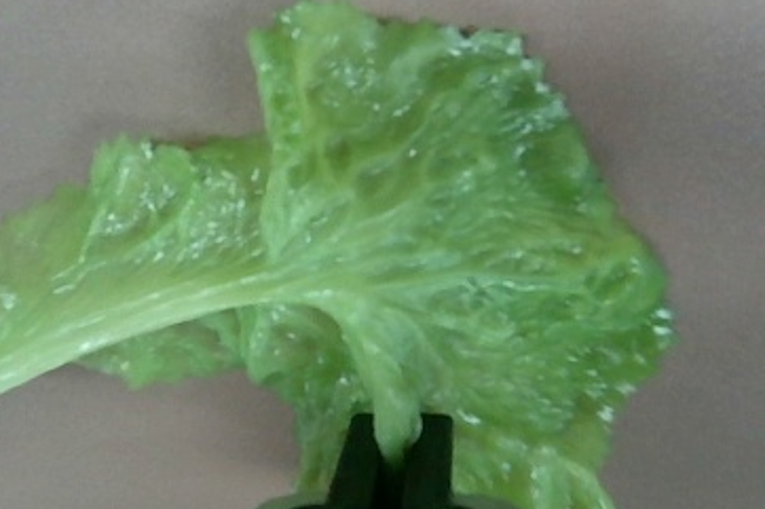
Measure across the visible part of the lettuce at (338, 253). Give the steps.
True span ~ 13.4 cm
Opposite edges: (44, 201), (666, 311)
Span in the image = sqrt((666 - 44)**2 + (311 - 201)**2) = 632 px
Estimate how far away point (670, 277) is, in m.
0.186
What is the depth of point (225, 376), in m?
0.191
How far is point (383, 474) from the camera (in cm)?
14.6
